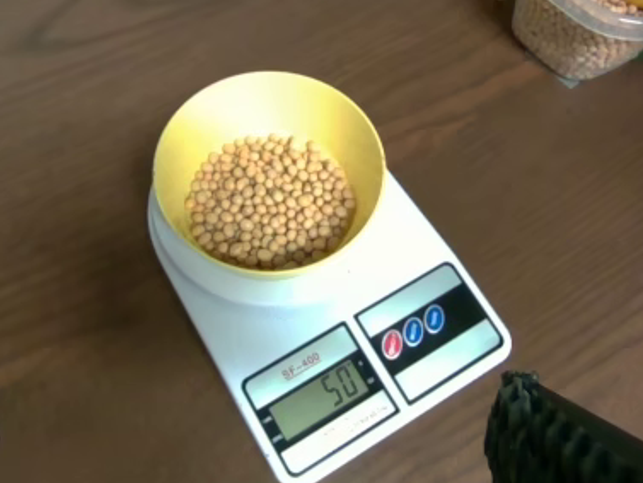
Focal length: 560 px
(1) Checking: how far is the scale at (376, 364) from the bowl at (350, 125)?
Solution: 132 millimetres.
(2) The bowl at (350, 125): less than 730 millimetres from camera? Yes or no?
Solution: Yes.
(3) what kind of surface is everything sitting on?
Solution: Everything is sitting on a dark brown wood-grain surface.
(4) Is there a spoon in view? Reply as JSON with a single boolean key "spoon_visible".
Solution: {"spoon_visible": false}
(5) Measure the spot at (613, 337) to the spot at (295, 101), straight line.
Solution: 231 millimetres.
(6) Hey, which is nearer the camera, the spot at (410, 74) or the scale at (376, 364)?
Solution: The scale at (376, 364).
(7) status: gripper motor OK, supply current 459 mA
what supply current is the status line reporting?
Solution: The reported supply current is 459 mA.
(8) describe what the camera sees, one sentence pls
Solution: A yellow bowl of small tan beans sits on a white digital kitchen scale on a brown wooden surface, with a clear container of similar beans at the top right and a black textured object at the lower right.
